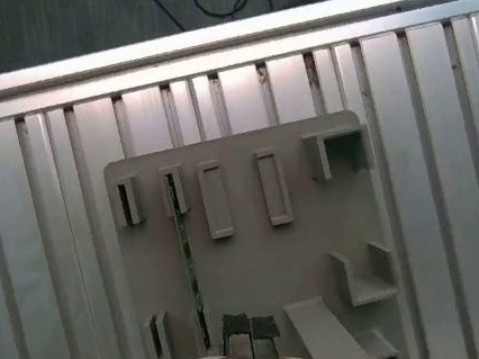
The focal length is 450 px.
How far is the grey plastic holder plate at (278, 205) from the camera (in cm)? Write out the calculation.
Real span ≈ 20.4 cm
Edges: (129, 283), (380, 229)
Span in the image = √((380 - 129)² + (283 - 229)²) = 257 px
Depth = focal length × real span / span in the image = 450 × 20.4 / 257 = 35.7 cm
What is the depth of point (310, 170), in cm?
35.3
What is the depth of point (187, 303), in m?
0.352
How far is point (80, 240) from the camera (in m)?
0.357
